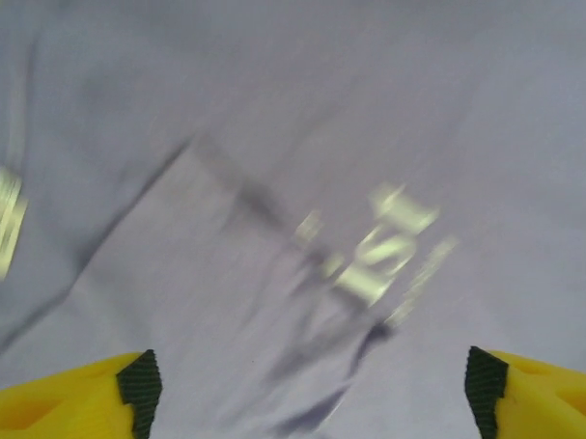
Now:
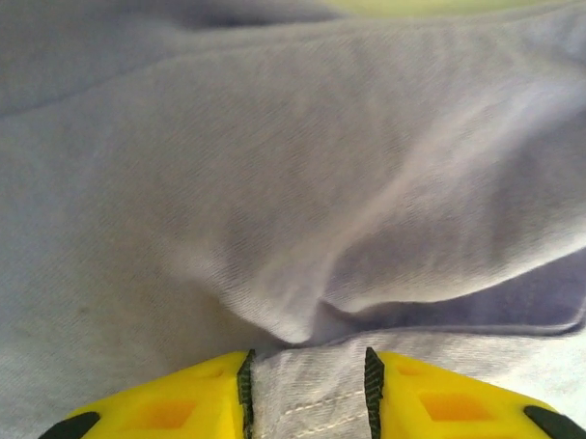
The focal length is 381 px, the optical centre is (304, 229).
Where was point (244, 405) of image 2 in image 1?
on the gripper
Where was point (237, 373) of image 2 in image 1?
on the gripper
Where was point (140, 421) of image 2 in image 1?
on the gripper
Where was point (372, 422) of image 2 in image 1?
on the gripper
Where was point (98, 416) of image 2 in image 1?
on the gripper
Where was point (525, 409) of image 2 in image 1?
on the gripper
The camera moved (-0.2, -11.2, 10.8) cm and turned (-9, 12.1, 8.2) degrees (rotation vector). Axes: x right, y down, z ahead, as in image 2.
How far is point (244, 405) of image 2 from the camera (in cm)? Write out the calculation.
Same point in image 1: it moves with the camera, so can't triangulate
Depth by eye: about 8.0 cm
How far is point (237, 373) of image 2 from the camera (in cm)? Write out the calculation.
Same point in image 1: it moves with the camera, so can't triangulate
Depth by eye: about 7.7 cm
